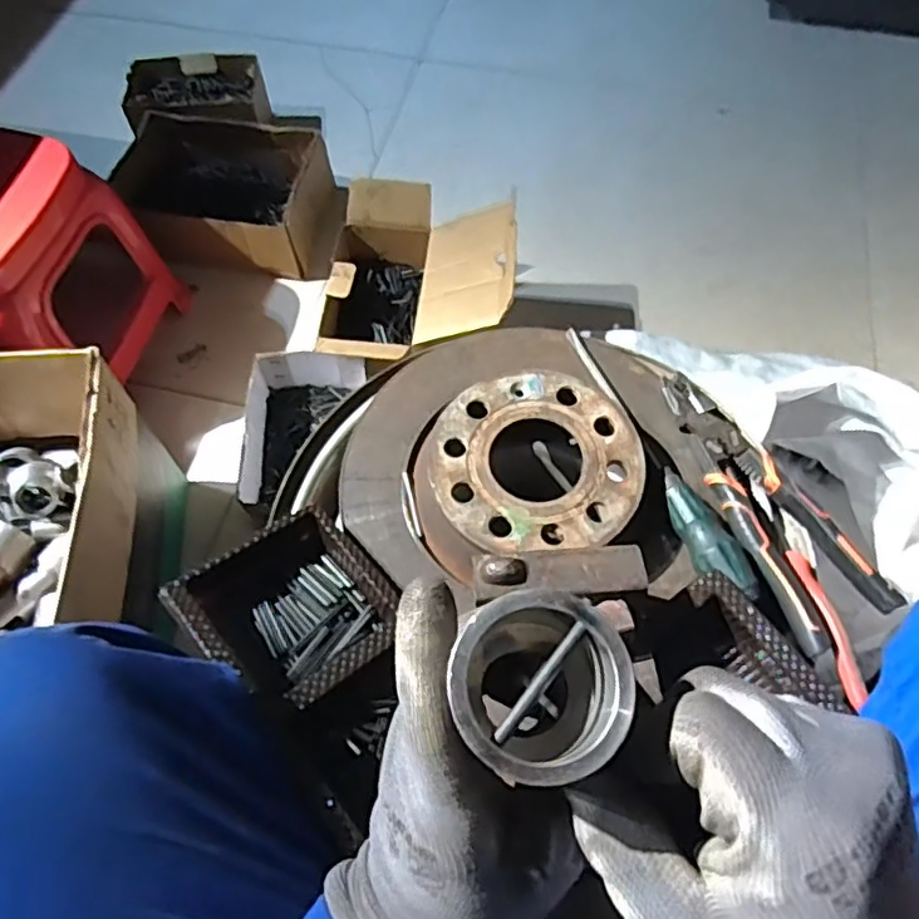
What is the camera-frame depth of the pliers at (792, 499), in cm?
51.6
